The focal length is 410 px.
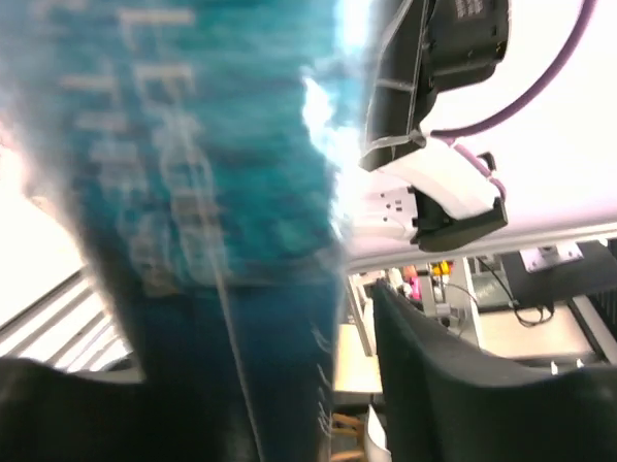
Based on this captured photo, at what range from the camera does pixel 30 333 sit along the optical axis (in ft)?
1.206

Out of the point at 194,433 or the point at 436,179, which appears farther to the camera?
the point at 436,179

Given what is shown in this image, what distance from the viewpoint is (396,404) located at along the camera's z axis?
3.82 inches

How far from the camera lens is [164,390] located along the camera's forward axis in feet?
0.207

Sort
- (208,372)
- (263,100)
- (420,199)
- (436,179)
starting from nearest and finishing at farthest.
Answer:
(263,100)
(208,372)
(436,179)
(420,199)

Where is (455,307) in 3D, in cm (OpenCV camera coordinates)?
(37.0, 19.4, 100.6)

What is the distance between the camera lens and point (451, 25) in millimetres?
240

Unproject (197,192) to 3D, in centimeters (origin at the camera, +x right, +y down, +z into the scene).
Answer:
(-1.7, -0.6, 6.2)

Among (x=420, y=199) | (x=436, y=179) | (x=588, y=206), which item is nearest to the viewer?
(x=436, y=179)

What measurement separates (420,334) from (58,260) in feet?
1.375

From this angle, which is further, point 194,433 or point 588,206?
point 588,206

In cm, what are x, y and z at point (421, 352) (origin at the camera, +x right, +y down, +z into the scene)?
(2.3, 2.5, 8.1)

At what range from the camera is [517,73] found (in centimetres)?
66.6

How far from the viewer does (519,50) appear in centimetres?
64.9

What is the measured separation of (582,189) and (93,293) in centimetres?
81.1

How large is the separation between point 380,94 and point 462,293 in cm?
92.9

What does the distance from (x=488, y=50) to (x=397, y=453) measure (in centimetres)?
23.8

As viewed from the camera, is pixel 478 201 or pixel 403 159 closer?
pixel 403 159

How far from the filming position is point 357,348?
1.566 m

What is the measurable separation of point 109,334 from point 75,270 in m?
0.081

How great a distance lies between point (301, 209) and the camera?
6.6 cm

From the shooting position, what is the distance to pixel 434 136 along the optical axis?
37.8 centimetres

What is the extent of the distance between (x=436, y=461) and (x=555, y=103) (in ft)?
2.544
